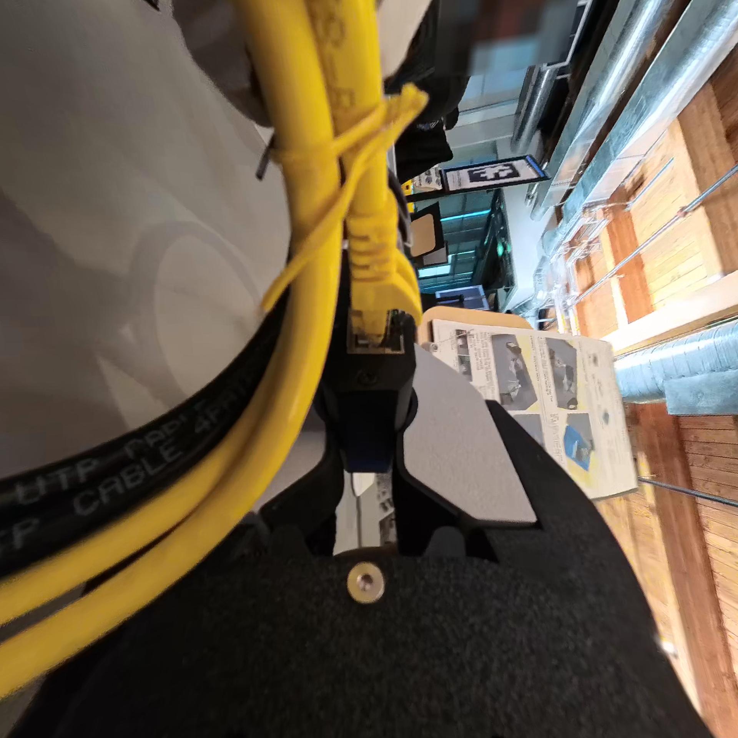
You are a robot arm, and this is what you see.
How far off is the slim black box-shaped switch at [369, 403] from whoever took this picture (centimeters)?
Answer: 7.1 centimeters
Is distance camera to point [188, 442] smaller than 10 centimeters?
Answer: yes
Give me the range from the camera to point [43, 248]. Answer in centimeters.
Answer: 10.2 centimeters
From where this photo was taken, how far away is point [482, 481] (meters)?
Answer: 0.069 meters
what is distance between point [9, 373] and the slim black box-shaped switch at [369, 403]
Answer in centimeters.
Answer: 10.7 centimeters
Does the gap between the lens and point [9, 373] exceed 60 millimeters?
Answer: yes
